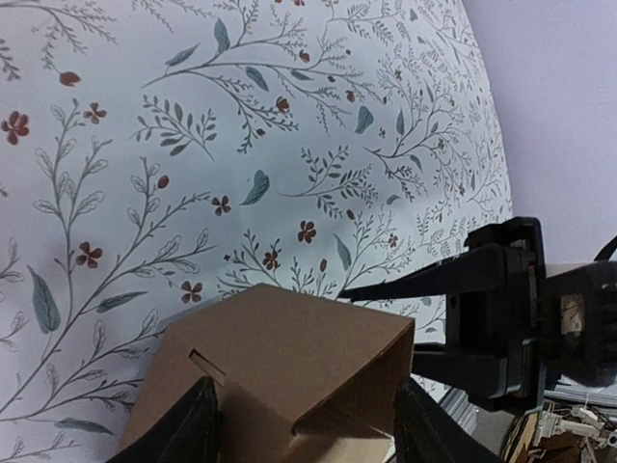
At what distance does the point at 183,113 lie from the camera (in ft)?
0.59

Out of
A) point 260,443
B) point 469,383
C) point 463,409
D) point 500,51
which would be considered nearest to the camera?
point 260,443

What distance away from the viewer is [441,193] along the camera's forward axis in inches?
14.51

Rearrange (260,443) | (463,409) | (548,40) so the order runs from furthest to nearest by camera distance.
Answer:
(548,40) > (463,409) > (260,443)

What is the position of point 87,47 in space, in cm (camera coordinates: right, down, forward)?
(-12.4, -10.1, 13.9)

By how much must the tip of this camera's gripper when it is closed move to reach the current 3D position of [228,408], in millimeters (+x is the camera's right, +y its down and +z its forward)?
(-26, 7, 1)

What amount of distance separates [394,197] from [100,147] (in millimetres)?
251

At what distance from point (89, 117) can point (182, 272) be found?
0.335 ft

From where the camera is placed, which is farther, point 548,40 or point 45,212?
point 548,40

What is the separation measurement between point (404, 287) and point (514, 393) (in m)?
0.08

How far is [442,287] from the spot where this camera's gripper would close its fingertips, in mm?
80

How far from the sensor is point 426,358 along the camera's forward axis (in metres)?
0.13

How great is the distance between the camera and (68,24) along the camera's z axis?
130mm

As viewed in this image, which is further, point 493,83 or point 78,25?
point 493,83

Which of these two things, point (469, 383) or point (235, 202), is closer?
point (469, 383)

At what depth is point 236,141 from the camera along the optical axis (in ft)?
0.66

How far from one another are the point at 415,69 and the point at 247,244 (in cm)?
30.0

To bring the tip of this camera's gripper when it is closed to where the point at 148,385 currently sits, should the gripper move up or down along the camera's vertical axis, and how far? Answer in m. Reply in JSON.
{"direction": "down", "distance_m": 0.028}

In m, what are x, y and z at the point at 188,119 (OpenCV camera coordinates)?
(-0.070, -0.064, 0.181)

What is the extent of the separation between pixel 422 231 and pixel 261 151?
206 mm

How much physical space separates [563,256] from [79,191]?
2.624ft

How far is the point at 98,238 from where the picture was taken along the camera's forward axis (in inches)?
5.81

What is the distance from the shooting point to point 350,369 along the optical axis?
9.2 centimetres

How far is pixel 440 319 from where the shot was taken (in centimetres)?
36.1

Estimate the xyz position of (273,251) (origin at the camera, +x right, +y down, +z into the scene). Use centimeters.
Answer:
(-2.2, 1.7, 21.7)

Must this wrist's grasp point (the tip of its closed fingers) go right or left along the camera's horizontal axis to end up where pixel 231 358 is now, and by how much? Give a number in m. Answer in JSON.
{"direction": "left", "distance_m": 0.027}

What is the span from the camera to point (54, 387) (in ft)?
0.41
